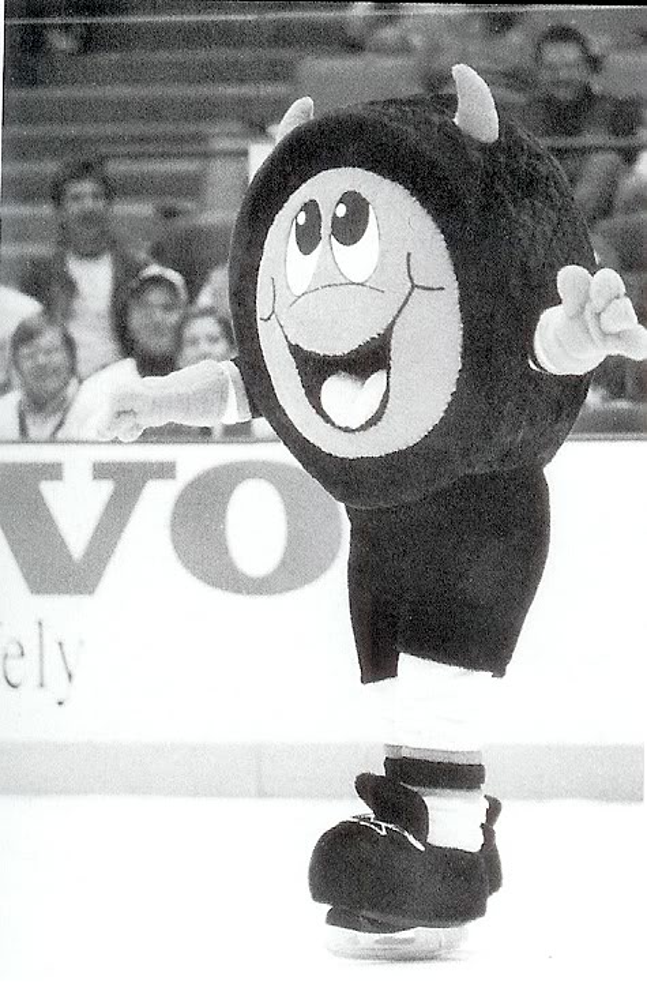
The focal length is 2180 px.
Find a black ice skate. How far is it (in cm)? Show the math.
Pixel: (399, 878)
Edge pixels: (311, 860), (488, 897)
Apparent span = sqrt((488 - 311)**2 + (897 - 860)**2) = 181 px
Actual span ~ 38.3 cm
Distance from the camera = focal length * actual span / apparent span = 2180 * 38.3 / 181 = 461.3 cm
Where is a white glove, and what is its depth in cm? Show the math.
Pixel: (164, 401)
Edge pixels: (96, 420), (228, 385)
Apparent span = sqrt((228 - 96)**2 + (420 - 385)**2) = 137 px
Actual span ~ 31.3 cm
Distance from the camera = focal length * actual span / apparent span = 2180 * 31.3 / 137 = 498.1 cm
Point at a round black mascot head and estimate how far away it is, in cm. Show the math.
Pixel: (406, 295)
Edge pixels: (394, 503), (410, 98)
Apparent span = sqrt((410 - 394)**2 + (503 - 98)**2) = 405 px
Actual span ~ 85.7 cm
Distance from the camera = focal length * actual span / apparent span = 2180 * 85.7 / 405 = 461.3 cm
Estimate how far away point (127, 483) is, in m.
6.145
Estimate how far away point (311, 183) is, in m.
4.698
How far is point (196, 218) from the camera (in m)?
6.165
